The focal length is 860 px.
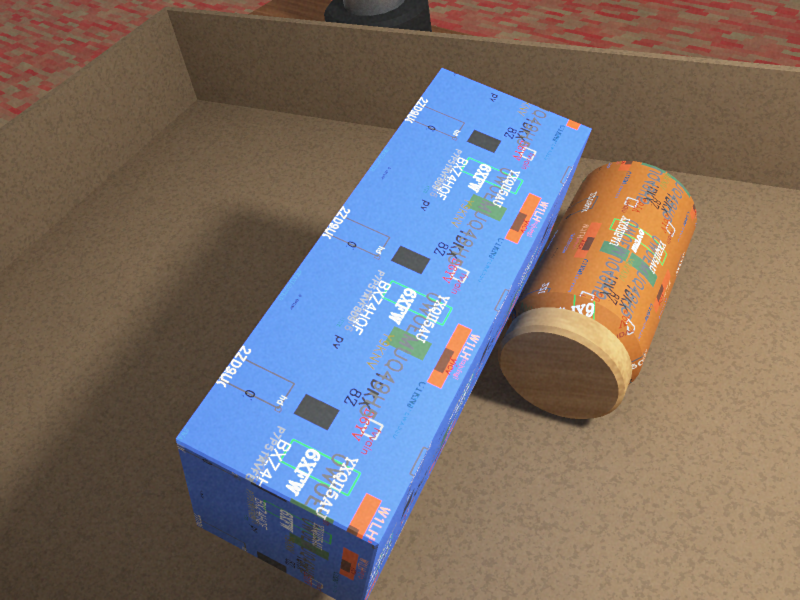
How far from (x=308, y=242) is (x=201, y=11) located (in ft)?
0.68

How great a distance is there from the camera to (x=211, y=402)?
263mm

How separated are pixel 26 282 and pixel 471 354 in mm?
345

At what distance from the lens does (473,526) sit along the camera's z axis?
1.168ft

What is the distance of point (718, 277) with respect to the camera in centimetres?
44.1

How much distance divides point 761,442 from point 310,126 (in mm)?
371

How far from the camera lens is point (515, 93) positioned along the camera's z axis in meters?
0.52

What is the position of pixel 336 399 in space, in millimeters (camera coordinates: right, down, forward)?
(-20, 31, 268)

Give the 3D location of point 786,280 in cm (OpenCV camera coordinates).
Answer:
(19.4, -1.0, 43.3)

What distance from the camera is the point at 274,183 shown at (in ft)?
1.84

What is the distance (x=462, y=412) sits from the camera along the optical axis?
1.314 feet

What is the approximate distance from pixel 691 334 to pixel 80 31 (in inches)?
97.86

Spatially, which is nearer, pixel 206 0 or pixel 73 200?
pixel 73 200

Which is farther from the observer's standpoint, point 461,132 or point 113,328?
point 113,328

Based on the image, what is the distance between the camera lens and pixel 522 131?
1.134 ft

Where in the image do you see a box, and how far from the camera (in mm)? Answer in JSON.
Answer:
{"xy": [380, 339], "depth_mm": 283}

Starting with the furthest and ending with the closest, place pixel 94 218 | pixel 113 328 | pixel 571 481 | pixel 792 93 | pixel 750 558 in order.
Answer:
pixel 94 218 > pixel 113 328 > pixel 792 93 > pixel 571 481 > pixel 750 558

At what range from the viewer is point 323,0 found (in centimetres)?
76.5
